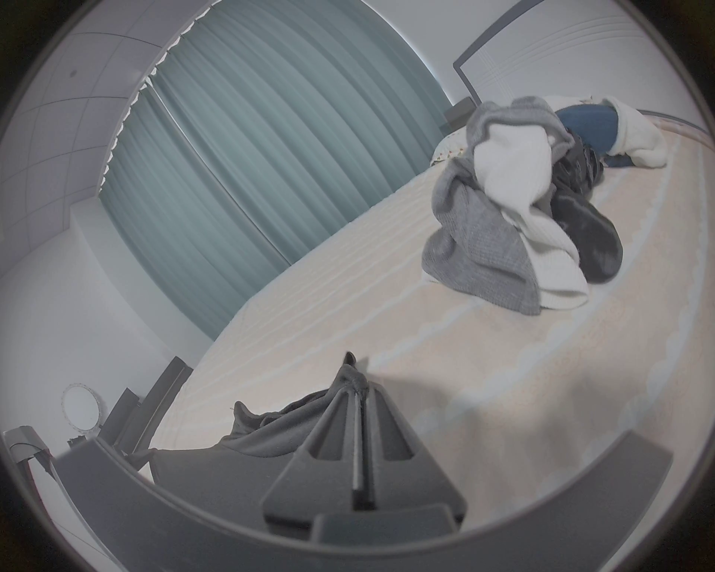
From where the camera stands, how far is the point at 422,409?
12.6 cm

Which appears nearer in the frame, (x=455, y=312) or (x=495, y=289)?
(x=495, y=289)

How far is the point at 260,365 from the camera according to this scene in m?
0.369

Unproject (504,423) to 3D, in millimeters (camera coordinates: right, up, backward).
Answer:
(90, -84, -84)

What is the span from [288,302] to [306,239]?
996mm

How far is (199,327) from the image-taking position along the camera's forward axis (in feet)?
6.460

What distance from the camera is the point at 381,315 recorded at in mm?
249

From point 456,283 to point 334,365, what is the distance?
0.560ft

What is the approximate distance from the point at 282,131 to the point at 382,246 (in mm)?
1378

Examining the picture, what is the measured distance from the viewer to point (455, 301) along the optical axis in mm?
186

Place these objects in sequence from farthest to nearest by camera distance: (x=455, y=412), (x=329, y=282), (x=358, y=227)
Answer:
(x=358, y=227) → (x=329, y=282) → (x=455, y=412)

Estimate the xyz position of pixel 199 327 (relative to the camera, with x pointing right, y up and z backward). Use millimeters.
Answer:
(-1971, -519, -1969)

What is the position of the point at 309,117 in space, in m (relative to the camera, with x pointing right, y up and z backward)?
(-0.345, 1.209, -1.090)

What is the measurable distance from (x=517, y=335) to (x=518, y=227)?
3.50 inches

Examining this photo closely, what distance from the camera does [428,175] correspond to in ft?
2.611

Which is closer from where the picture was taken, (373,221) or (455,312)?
(455,312)

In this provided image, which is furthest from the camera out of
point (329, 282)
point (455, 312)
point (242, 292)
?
point (242, 292)

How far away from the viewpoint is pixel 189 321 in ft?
6.229

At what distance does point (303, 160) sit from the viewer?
4.045 feet

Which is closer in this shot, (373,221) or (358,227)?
(373,221)

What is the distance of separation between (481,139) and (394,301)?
0.690 feet

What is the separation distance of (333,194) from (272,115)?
78.3 cm

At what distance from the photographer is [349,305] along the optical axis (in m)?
0.325
